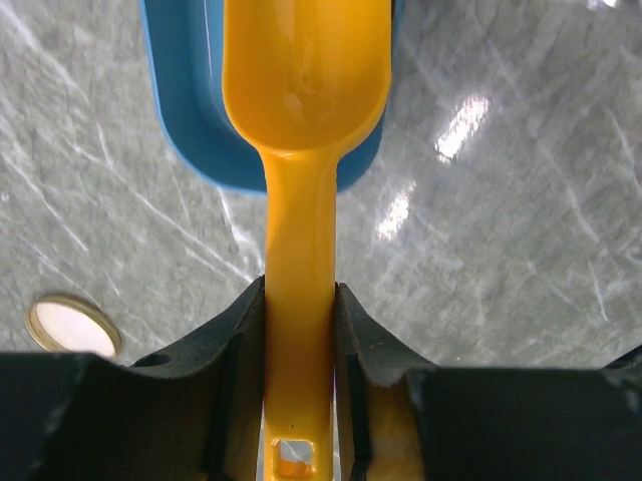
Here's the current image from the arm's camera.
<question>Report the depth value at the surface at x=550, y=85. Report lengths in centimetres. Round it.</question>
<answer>18 centimetres</answer>
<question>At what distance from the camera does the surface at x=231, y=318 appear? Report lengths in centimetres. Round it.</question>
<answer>10 centimetres</answer>
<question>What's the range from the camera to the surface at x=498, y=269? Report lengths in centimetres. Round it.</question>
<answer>24 centimetres</answer>
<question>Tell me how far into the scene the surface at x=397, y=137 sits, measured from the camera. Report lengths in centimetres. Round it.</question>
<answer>21 centimetres</answer>
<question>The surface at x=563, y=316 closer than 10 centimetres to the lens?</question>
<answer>No</answer>
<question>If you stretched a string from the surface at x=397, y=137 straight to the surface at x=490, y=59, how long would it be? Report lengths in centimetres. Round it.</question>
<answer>5 centimetres</answer>
